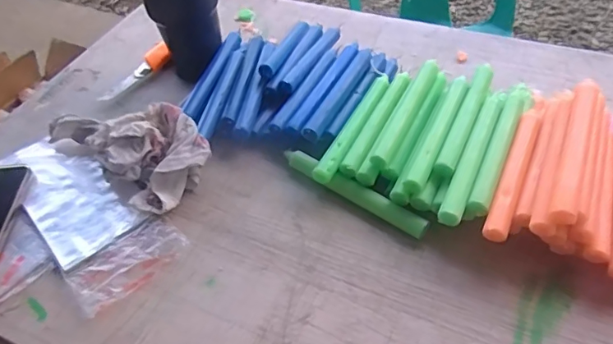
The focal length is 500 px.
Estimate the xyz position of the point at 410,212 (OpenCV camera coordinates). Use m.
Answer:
(0.098, 0.038, 0.475)

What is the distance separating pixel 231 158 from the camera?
0.550m

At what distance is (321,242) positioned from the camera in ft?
1.568

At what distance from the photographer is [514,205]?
1.407 feet

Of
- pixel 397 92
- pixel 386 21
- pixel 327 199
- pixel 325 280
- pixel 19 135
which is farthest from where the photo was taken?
pixel 386 21

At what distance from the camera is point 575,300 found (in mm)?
413

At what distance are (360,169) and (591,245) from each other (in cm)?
20.7

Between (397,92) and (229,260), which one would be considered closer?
(229,260)

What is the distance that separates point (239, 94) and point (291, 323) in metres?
0.276

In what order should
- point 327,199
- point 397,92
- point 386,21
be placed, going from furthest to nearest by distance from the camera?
1. point 386,21
2. point 397,92
3. point 327,199

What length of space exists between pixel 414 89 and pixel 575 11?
1.558m

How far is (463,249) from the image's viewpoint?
18.10 inches

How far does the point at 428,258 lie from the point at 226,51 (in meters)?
0.365

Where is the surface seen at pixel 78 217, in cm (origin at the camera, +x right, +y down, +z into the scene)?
(-23.3, 4.6, 51.4)

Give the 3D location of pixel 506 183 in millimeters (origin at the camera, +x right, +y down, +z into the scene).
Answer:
(177, 10, 445)

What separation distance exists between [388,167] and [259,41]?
0.268m

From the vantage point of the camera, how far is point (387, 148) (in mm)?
488

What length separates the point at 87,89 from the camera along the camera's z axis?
68.0 centimetres

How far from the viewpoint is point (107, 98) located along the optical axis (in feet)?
2.101

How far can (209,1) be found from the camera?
60.3 cm

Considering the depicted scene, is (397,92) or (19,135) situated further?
(19,135)

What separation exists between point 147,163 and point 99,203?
65 mm

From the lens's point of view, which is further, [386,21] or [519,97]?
[386,21]
